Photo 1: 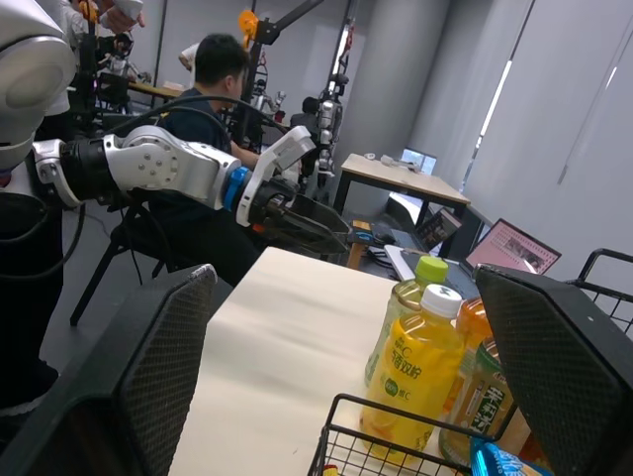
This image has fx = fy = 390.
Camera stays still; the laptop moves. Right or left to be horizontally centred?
left
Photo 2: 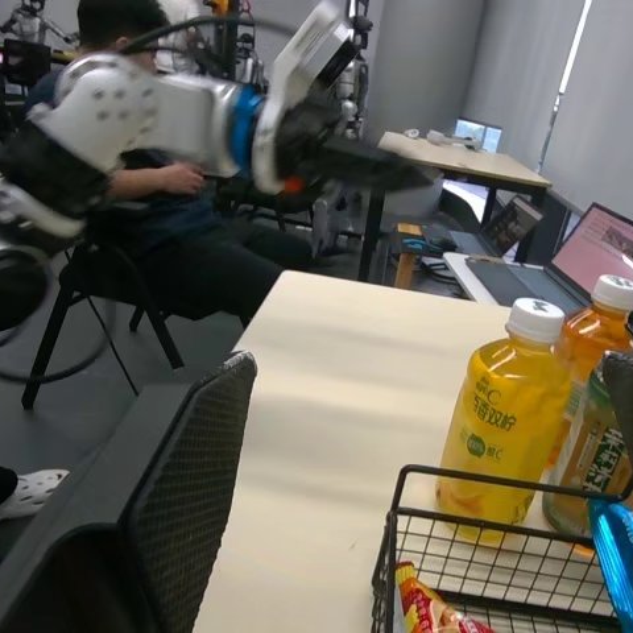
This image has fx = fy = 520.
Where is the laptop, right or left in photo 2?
right
